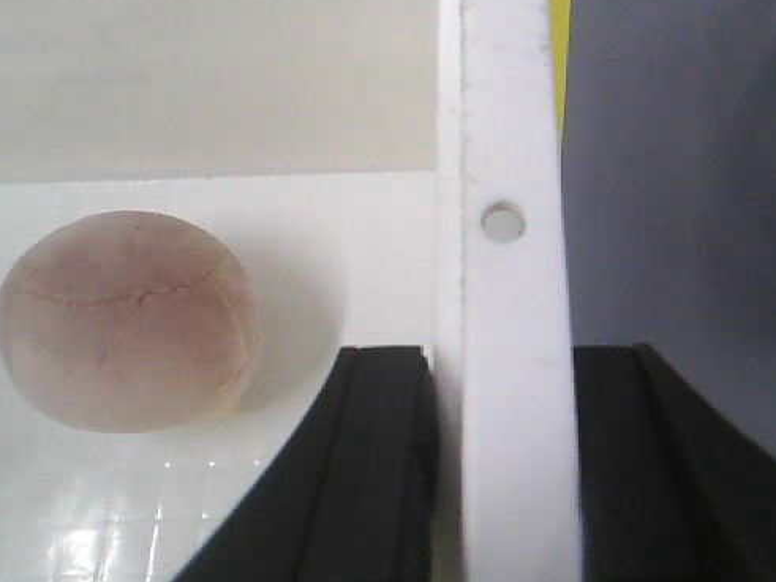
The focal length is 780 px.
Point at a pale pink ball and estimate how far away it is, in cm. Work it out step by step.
Location: (130, 328)
Edge pixels: (105, 213), (148, 429)
Apparent size = √((148 - 105)² + (429 - 213)²) = 220 px
Physical size ≈ 7.3 cm
Distance from the camera = focal length · physical size / apparent size = 780 · 7.3 / 220 = 25.9 cm
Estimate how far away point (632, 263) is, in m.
1.211
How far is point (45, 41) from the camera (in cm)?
26.0
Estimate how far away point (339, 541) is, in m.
0.072
